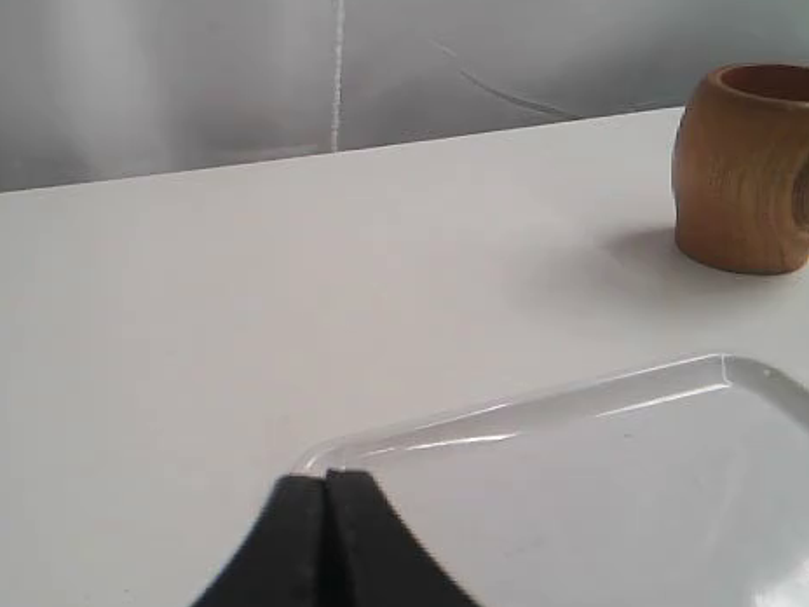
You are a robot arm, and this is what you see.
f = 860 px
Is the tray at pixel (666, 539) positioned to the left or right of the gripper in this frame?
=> right
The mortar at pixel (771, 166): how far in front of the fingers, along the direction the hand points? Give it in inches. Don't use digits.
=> fourteen inches
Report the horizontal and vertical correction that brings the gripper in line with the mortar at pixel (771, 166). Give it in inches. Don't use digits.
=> right by nine inches and up by zero inches
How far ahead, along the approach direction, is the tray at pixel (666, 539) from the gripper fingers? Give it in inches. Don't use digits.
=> seven inches
